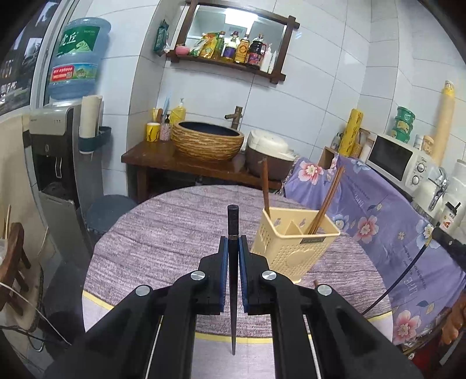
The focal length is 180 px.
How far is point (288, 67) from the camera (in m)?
0.957
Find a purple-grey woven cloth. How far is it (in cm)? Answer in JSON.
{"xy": [162, 239], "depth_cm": 37.6}
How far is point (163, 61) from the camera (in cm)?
83.8
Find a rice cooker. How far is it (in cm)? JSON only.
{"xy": [271, 151], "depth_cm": 75.3}
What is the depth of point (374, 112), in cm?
91.1
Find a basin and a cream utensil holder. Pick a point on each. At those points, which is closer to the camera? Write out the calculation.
Basin: pixel (207, 139), depth ≈ 75.9 cm
Cream utensil holder: pixel (294, 244), depth ≈ 25.8 cm
Comparison: 25.8 < 75.9
Closer: cream utensil holder
